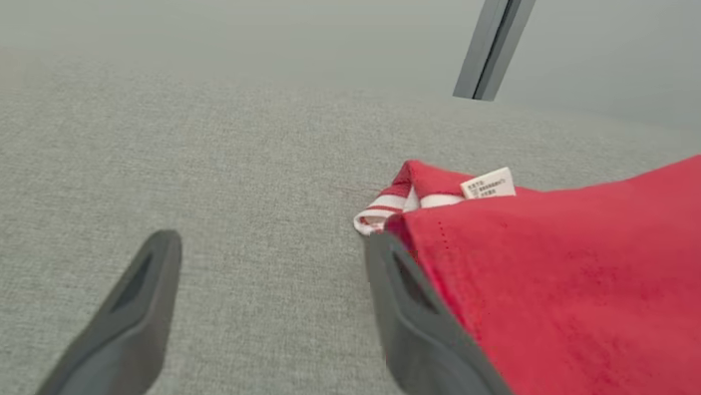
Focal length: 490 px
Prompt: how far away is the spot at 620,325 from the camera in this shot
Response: 0.183 m

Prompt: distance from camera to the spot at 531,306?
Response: 0.188 m

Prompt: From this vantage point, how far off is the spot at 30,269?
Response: 0.189 m

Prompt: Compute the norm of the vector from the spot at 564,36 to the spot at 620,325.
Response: 0.625 m

